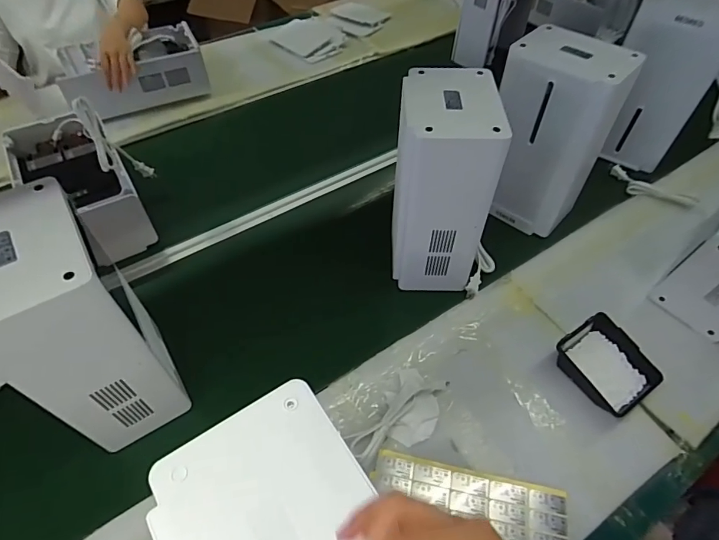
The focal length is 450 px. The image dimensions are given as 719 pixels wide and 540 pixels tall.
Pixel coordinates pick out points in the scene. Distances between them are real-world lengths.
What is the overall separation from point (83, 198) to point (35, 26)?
771 millimetres

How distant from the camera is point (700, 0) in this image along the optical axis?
0.88 metres

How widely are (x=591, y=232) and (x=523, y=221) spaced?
0.599 ft

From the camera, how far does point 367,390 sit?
0.73 metres

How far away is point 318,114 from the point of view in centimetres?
121.3

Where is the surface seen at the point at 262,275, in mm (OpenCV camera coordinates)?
(-214, 11, 981)

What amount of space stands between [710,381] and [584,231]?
0.38 m

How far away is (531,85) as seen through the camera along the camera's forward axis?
77.8 cm

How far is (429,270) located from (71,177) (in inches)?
29.96

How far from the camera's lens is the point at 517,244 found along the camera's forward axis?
1.01 meters

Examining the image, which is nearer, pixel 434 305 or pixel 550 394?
pixel 550 394

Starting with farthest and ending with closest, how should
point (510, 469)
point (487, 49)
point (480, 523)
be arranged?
1. point (487, 49)
2. point (510, 469)
3. point (480, 523)

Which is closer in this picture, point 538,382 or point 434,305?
point 538,382

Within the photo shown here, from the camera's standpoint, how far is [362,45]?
4.664 ft

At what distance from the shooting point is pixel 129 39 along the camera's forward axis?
1156mm

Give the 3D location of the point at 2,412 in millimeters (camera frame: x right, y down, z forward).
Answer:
(-552, 220, 688)

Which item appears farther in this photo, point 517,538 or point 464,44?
point 464,44

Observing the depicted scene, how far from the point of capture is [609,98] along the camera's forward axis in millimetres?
694

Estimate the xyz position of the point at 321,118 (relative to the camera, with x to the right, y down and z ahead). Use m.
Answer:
(-0.103, -0.409, 1.201)

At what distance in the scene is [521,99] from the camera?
80.3cm

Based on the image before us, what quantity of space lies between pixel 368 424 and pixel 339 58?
3.733 ft

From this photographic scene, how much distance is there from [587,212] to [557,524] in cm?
69.5

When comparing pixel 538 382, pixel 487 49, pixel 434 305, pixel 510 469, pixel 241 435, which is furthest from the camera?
pixel 487 49
